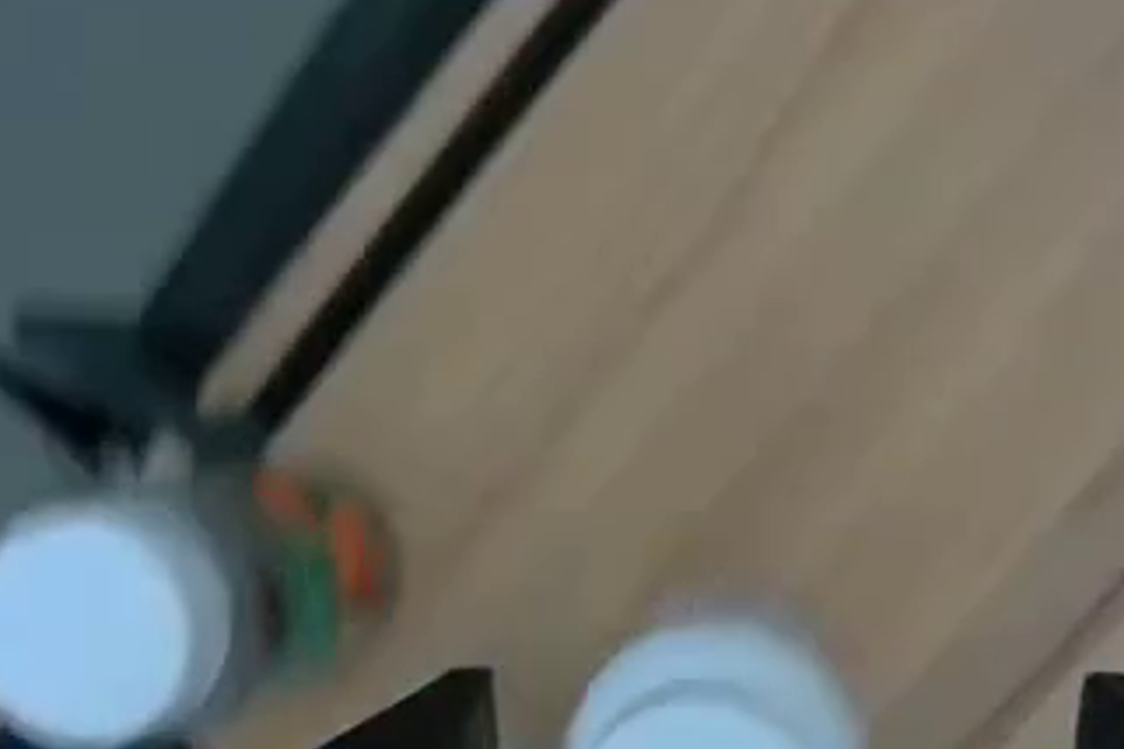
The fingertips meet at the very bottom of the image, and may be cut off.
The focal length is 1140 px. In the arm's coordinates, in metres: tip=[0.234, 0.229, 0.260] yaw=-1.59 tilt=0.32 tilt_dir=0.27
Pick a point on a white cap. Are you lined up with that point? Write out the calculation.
White cap: pixel (96, 589)
Spot straight below the gripper: (822, 570)
Offset right in the picture ≈ -0.145 m
Offset up in the picture ≈ 0.004 m
Picture right, in the arm's axes = (cos(yaw), sin(yaw)) = (cos(-1.59), sin(-1.59)) = (-0.019, -1.000)
Picture up, in the arm's axes = (-sin(yaw), cos(yaw)) = (1.000, -0.019)
Move = offset right × picture right + offset up × picture up = -0.145 × (-0.019, -1.000) + 0.004 × (1.000, -0.019) = (0.007, 0.145) m
Target = tip + move = (0.234, 0.229) + (0.007, 0.145) = (0.241, 0.374) m
Distance to move = √(0.007² + 0.145²) = 0.145 m
Lined up (within 0.02 m)? 0.145 ≥ 0.02, so no
